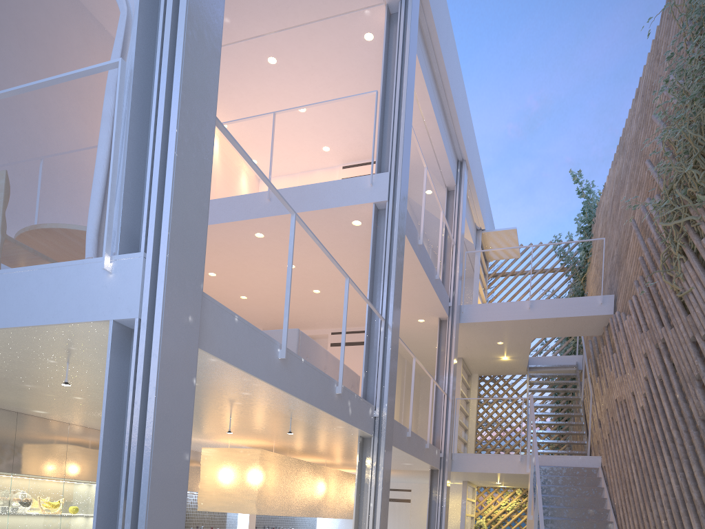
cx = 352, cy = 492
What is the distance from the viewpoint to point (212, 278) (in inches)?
174

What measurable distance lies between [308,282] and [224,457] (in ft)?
5.39

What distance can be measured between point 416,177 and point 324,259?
1.62 metres

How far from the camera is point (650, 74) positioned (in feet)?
12.9

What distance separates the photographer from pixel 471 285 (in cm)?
682

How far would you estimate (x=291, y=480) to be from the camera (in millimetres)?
3999

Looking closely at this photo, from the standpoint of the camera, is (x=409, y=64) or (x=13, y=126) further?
(x=409, y=64)

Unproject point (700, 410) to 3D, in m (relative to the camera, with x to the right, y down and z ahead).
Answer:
(1.49, -0.35, 2.42)

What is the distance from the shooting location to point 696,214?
261 centimetres

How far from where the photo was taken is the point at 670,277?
3.17 m

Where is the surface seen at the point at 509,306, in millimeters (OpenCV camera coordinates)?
(1358, -1608, 4912)

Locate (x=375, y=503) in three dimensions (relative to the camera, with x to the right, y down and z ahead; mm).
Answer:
(127, 59, 3122)

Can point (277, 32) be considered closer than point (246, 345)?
No

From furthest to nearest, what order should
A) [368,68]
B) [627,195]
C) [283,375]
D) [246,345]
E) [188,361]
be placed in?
1. [627,195]
2. [368,68]
3. [283,375]
4. [246,345]
5. [188,361]

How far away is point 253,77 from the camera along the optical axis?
388 centimetres

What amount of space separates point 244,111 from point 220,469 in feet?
9.00

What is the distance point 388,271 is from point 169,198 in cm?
198

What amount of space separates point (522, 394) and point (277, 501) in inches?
157

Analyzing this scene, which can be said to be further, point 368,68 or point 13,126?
point 368,68

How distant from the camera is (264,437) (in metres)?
3.50

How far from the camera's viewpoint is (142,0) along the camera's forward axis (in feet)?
4.78

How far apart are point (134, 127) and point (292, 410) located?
123 cm

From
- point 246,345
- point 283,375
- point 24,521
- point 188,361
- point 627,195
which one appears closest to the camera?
point 188,361
